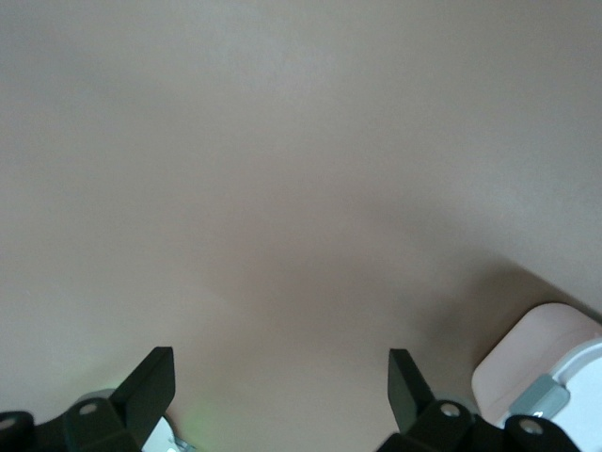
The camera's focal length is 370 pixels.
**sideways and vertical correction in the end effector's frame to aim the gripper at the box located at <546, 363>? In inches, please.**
Move the gripper 11.5 in to the right and 4.5 in down.

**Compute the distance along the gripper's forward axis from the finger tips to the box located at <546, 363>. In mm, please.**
About 247 mm, forward only.

